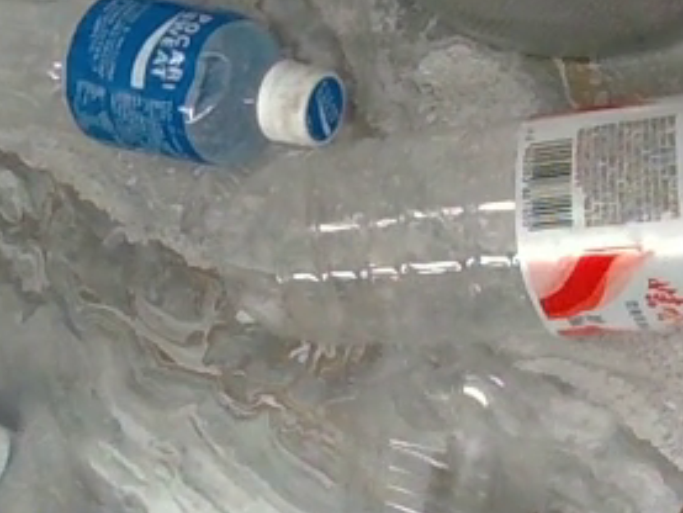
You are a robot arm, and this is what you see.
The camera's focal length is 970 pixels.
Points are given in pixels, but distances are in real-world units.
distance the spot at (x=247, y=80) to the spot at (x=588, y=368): 6.3 inches
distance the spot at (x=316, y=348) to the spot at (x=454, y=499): 3.1 inches
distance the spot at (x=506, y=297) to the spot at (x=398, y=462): 3.7 inches
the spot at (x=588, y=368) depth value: 12.7 inches
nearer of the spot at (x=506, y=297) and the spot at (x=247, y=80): the spot at (x=506, y=297)
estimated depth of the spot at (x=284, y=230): 12.5 inches
